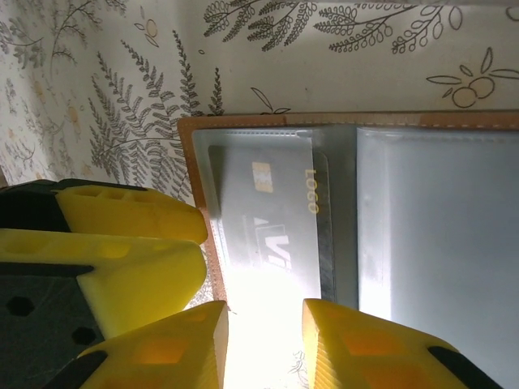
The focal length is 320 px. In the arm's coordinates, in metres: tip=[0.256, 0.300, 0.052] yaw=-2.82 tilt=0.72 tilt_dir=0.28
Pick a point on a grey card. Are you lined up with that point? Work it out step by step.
Grey card: pixel (268, 211)
Where the gripper would land if lowered vertically: (317, 268)
Error right in the image ≈ -0.023 m
Error up in the image ≈ 0.017 m
Image right, in the arm's axes = (cos(yaw), sin(yaw)) = (cos(-2.82), sin(-2.82)) = (-0.949, -0.316)
Image up, in the arm's axes = (-sin(yaw), cos(yaw)) = (0.316, -0.949)
Move = error right * image right + error up * image up = -0.023 * (-0.949, -0.316) + 0.017 * (0.316, -0.949) = (0.027, -0.009) m
Target = tip + move = (0.256, 0.300) + (0.027, -0.009) = (0.283, 0.291) m
Length of the move = sqrt(0.027^2 + (-0.009)^2) = 0.028 m
Lined up (within 0.02 m)? 0.028 >= 0.02, so no
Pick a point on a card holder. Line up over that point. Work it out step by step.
Card holder: pixel (438, 243)
Where the gripper would land if lowered vertically: (317, 268)
Error right in the image ≈ 0.035 m
Error up in the image ≈ 0.025 m
Image right, in the arm's axes = (cos(yaw), sin(yaw)) = (cos(-2.82), sin(-2.82)) = (-0.949, -0.316)
Image up, in the arm's axes = (-sin(yaw), cos(yaw)) = (0.316, -0.949)
Move = error right * image right + error up * image up = 0.035 * (-0.949, -0.316) + 0.025 * (0.316, -0.949) = (-0.025, -0.035) m
Target = tip + move = (0.256, 0.300) + (-0.025, -0.035) = (0.231, 0.265) m
Length of the move = sqrt((-0.025)^2 + (-0.035)^2) = 0.043 m
Already lined up (within 0.02 m)? 0.043 >= 0.02, so no
